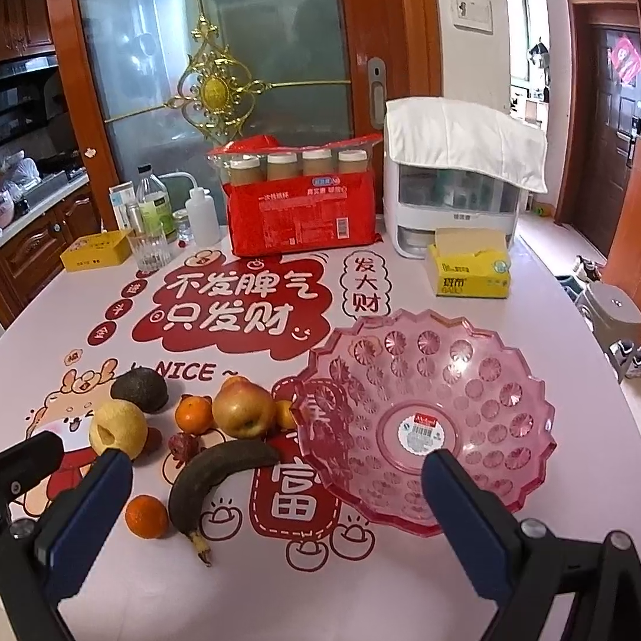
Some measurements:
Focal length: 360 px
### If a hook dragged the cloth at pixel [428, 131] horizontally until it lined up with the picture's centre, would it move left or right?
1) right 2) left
2

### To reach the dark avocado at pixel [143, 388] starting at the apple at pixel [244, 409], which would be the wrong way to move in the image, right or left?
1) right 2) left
1

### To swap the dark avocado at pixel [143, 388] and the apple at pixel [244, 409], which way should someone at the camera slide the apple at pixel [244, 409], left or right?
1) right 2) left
2

